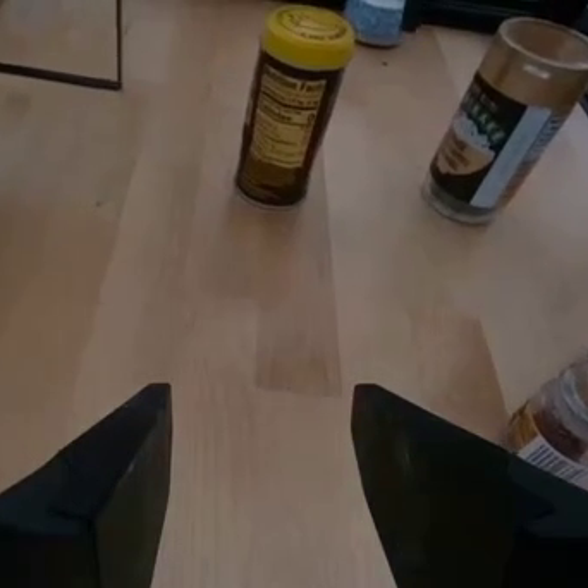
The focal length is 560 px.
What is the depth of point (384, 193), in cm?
38.8
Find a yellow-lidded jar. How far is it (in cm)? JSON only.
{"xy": [287, 105], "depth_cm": 30.4}
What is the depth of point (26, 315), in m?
0.288
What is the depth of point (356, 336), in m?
0.305
